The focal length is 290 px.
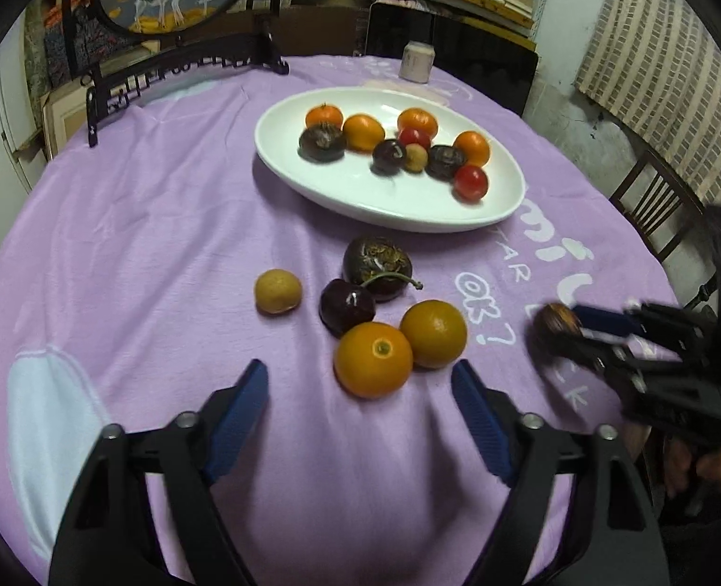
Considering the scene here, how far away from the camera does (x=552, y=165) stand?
13.29 inches

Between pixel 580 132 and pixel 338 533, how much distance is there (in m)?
1.77

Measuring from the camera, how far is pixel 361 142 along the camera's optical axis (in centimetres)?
23.8

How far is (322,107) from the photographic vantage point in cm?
23.9

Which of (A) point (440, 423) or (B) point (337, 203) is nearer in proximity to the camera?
(A) point (440, 423)

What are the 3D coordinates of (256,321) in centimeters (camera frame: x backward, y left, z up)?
(-14.9, 5.6, -1.5)

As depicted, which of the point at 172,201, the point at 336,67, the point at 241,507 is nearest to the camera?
the point at 241,507

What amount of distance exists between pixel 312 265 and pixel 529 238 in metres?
0.20

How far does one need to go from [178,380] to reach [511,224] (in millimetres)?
284

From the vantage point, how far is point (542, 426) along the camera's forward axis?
67mm

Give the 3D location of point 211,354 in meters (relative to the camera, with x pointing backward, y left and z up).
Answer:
(-0.134, 0.077, -0.032)

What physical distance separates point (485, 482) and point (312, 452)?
9.0 cm

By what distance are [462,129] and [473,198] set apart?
0.445 feet

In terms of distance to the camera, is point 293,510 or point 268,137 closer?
point 293,510

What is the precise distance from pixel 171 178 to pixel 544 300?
328mm

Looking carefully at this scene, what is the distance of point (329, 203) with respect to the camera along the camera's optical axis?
6.77 inches

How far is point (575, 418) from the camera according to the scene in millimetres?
138

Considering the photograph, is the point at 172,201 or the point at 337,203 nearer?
the point at 337,203

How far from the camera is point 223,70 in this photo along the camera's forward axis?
1.286 feet

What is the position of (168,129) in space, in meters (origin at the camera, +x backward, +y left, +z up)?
(-0.263, 0.243, 0.205)

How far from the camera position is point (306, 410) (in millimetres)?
128

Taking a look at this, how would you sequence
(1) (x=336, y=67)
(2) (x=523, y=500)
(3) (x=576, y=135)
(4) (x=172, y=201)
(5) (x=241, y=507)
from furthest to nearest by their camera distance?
1. (3) (x=576, y=135)
2. (1) (x=336, y=67)
3. (4) (x=172, y=201)
4. (5) (x=241, y=507)
5. (2) (x=523, y=500)

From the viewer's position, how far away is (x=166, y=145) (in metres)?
0.24
